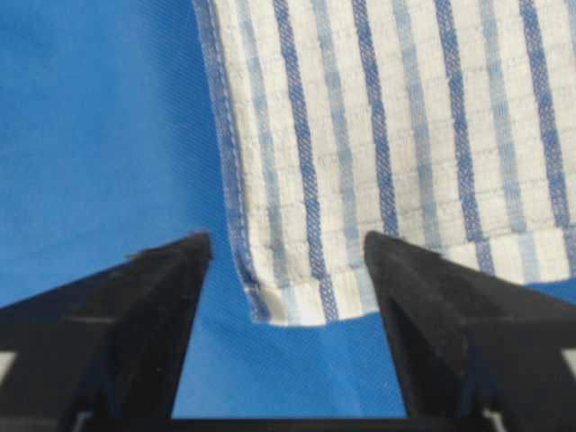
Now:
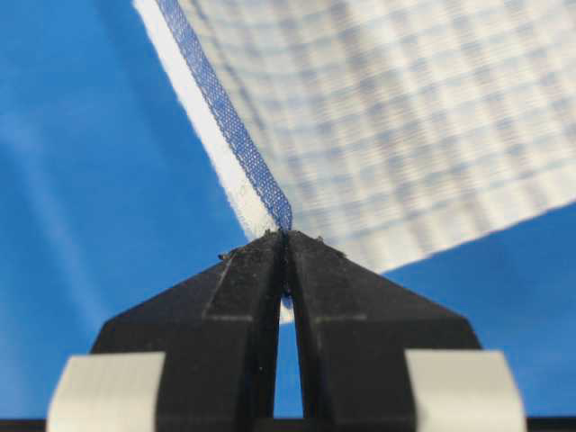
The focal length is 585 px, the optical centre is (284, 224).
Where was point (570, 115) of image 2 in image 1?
out of view
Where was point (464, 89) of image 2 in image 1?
out of view
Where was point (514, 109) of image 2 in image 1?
out of view
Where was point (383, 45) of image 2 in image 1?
out of view
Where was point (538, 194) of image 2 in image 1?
out of view
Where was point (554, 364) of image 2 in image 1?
out of view
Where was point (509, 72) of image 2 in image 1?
out of view
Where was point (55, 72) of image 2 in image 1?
out of view
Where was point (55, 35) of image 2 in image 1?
out of view
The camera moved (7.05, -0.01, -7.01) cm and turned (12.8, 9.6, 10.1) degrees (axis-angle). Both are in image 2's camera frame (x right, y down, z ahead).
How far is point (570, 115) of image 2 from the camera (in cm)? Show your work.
Same point in image 1: out of view, so can't triangulate
Depth: about 26.8 cm
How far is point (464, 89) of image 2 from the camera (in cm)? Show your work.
Same point in image 1: out of view, so can't triangulate
Depth: about 27.4 cm
